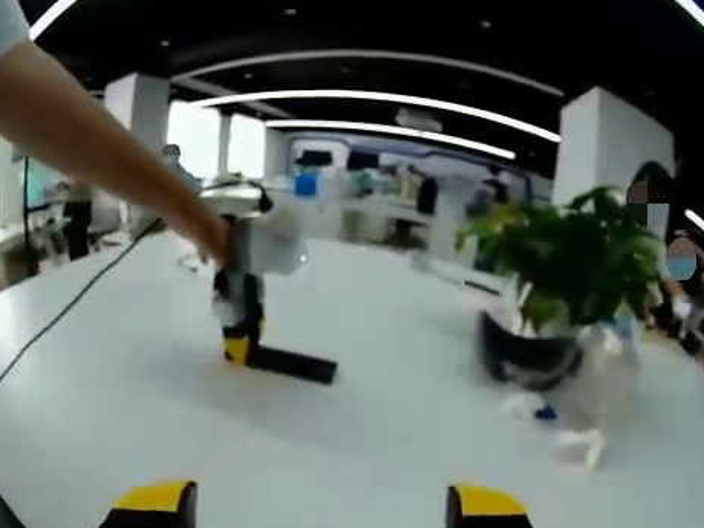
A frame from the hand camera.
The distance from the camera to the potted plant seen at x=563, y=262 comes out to forty-one centimetres.
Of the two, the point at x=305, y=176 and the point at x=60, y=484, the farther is the point at x=305, y=176.
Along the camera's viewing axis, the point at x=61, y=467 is sixteen centimetres out.
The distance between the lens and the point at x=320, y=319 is fifty-five centimetres.
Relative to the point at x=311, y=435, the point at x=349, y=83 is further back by three hundred ninety-one centimetres.
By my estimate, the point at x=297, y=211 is thirty-three centimetres from the camera.
